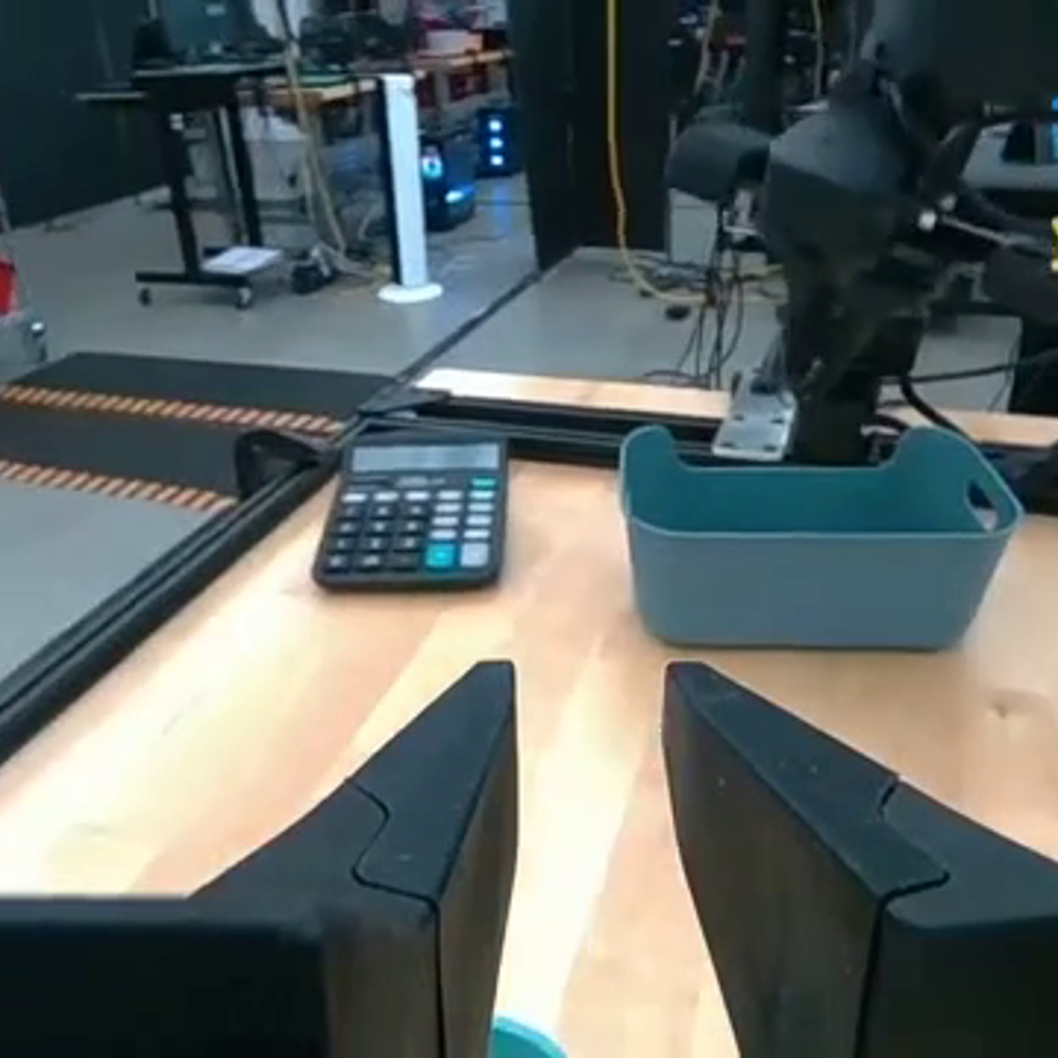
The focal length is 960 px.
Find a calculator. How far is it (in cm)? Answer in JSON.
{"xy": [415, 518], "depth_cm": 62.8}
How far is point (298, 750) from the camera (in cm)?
46.9
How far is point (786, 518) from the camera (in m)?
0.613
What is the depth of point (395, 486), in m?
0.660
